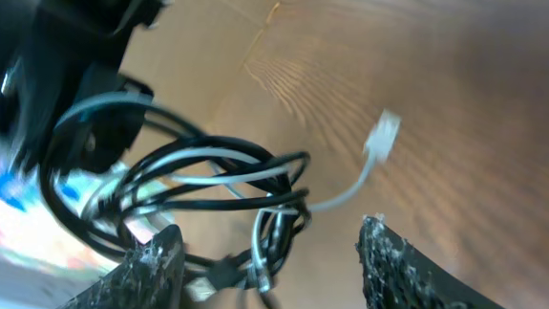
Distance of the white plug at (384,133) from the gripper fingertips (cm)? Roughly is fine. Answer: 29 centimeters.
